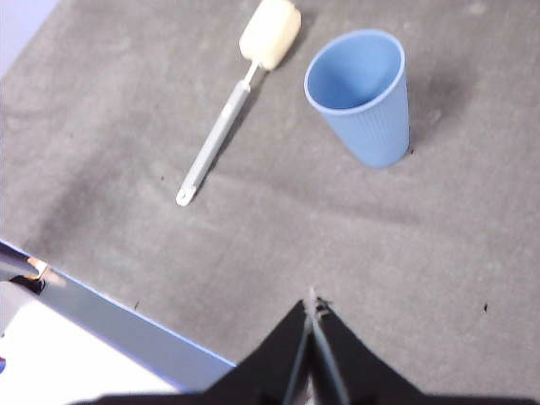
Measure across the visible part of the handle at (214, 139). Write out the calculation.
True size: about 16.7 cm
Edges: (179, 205), (246, 82)
Apparent size = sqrt((246 - 179)^2 + (205 - 82)^2) = 140 px
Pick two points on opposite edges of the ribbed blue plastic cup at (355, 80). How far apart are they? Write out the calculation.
True size: about 11.0 cm
Edges: (353, 32), (359, 159)
Apparent size = sqrt((359 - 353)^2 + (159 - 32)^2) = 127 px
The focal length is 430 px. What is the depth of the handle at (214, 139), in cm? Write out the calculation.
Depth = focal length * true size / apparent size = 430 * 16.7 / 140 = 51.3 cm
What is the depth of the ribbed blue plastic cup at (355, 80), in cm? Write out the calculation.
Depth = focal length * true size / apparent size = 430 * 11.0 / 127 = 37.2 cm
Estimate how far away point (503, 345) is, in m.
0.33
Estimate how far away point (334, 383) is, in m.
0.09
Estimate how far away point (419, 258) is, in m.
0.38
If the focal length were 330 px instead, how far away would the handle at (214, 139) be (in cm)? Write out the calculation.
Depth = focal length * true size / apparent size = 330 * 16.7 / 140 = 39.4 cm
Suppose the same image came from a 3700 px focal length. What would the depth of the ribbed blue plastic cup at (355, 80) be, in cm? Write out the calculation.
Depth = focal length * true size / apparent size = 3700 * 11.0 / 127 = 320.5 cm
